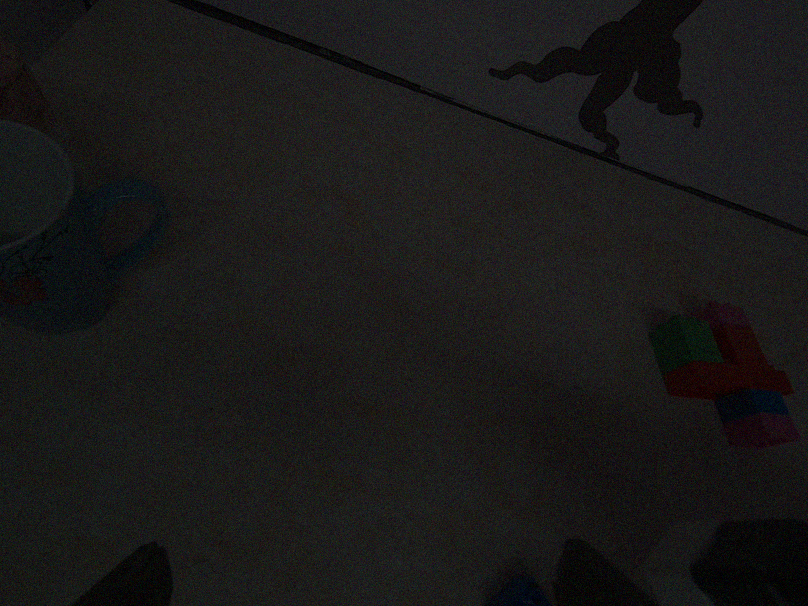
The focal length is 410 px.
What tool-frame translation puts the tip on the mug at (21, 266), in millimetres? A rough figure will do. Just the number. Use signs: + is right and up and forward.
-159, +29, +125

